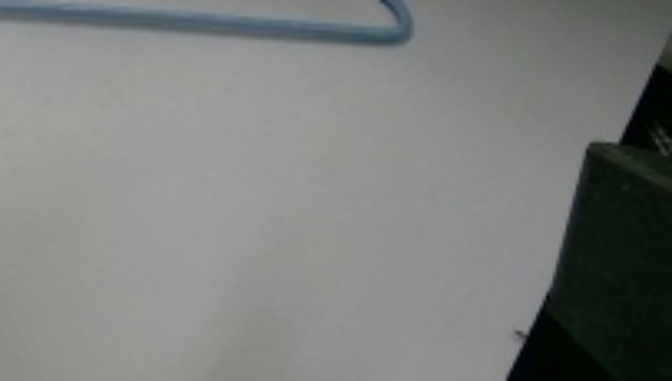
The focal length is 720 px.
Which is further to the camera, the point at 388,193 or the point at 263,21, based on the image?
the point at 263,21

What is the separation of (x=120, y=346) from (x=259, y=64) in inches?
4.47

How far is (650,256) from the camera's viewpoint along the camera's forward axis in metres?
0.08

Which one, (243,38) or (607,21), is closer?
(243,38)

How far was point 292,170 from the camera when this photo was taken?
216 millimetres

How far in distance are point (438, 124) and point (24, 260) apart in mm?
136

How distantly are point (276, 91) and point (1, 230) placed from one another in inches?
3.89

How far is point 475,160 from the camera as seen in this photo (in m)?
0.23

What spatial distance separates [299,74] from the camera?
244 mm

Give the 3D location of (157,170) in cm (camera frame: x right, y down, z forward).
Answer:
(-5.2, -0.6, 20.5)

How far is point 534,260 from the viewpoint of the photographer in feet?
0.70

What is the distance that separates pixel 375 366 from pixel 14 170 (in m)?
0.11

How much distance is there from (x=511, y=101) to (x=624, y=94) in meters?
0.04

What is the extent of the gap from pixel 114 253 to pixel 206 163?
0.04 metres

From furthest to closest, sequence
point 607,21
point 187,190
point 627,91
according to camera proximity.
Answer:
point 607,21 > point 627,91 > point 187,190

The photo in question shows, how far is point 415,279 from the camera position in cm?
20.0

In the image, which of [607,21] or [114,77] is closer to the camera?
[114,77]

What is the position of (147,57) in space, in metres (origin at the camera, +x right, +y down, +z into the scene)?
(-0.063, -0.044, 0.235)

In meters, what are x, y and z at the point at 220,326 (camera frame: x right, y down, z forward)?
(-0.029, 0.034, 0.177)

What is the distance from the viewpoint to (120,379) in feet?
0.53

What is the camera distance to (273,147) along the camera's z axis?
22.0cm

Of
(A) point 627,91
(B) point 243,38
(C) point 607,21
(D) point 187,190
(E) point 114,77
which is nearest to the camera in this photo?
(D) point 187,190

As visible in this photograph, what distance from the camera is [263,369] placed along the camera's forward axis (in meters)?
0.17
